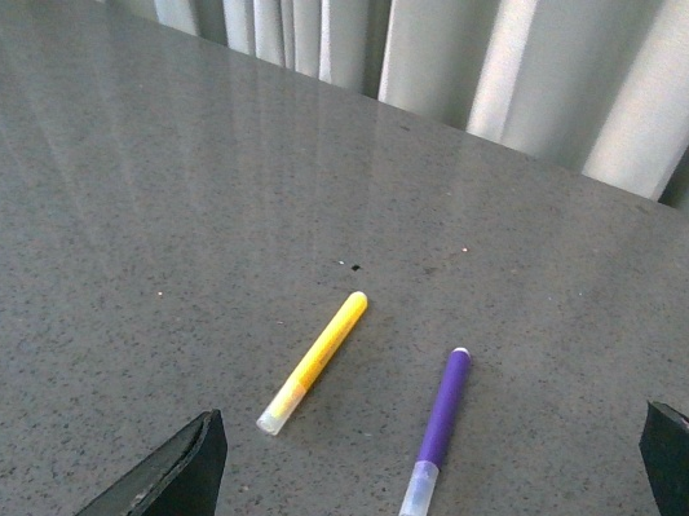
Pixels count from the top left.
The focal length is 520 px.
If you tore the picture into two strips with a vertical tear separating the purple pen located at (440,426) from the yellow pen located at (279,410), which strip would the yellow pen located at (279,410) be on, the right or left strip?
left
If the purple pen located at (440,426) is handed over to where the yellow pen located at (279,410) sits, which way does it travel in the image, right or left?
left
